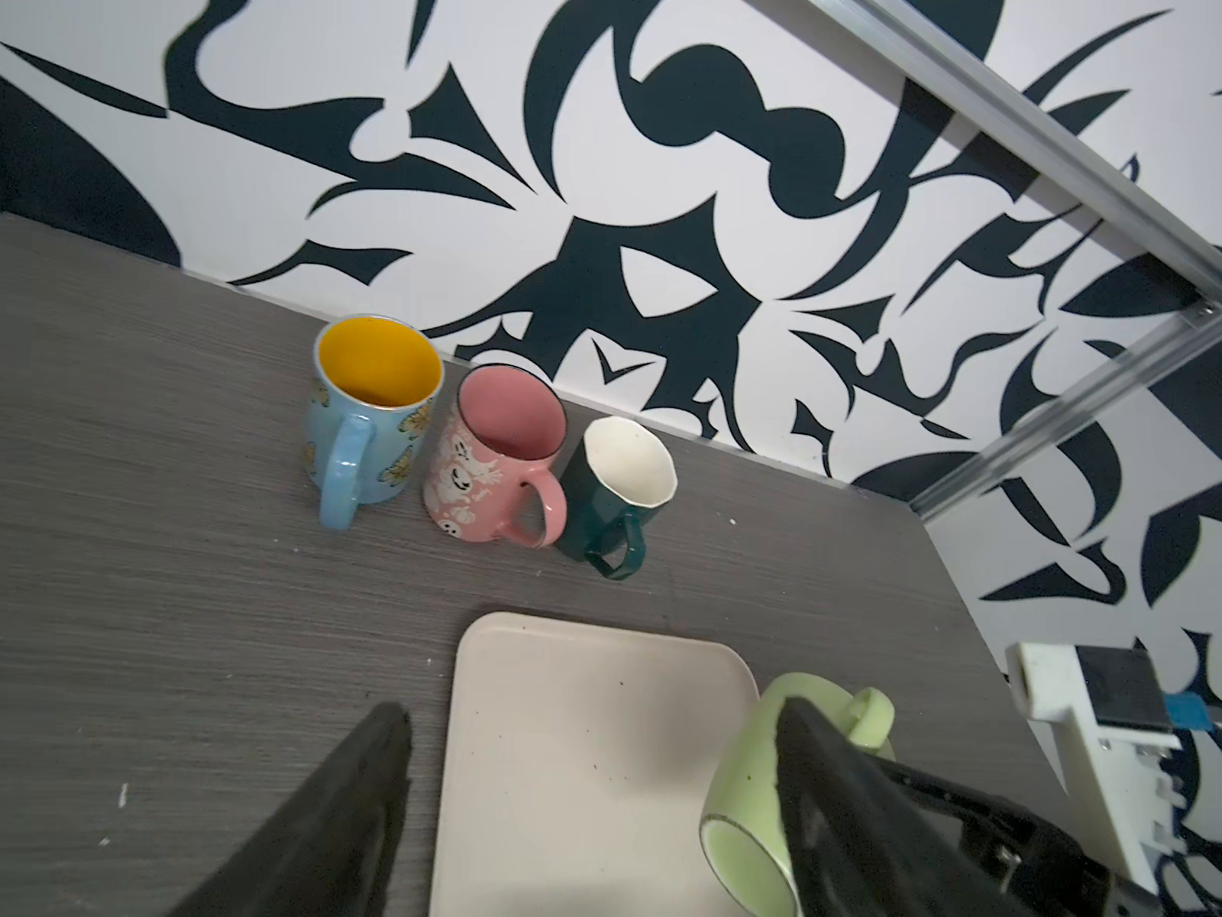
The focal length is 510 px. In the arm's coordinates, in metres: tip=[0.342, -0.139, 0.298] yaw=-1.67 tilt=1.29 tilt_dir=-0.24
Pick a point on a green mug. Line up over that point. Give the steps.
Green mug: at (749, 763)
Spot straight below the gripper: (352, 910)
Gap right in the image ~ 0.171 m
Gap up in the image ~ 0.049 m
Image right, in the arm's axes = (cos(yaw), sin(yaw)) = (cos(-1.67), sin(-1.67)) = (-0.099, -0.995)
Image up, in the arm's axes = (-sin(yaw), cos(yaw)) = (0.995, -0.099)
Move = gap right * image right + gap up * image up = 0.171 * (-0.099, -0.995) + 0.049 * (0.995, -0.099) = (0.032, -0.175) m
Goal = tip + move = (0.342, -0.139) + (0.032, -0.175) = (0.374, -0.314) m
Distance to move = sqrt(0.032**2 + (-0.175)**2) = 0.178 m
Lined up already (within 0.02 m)? 0.178 >= 0.02, so no
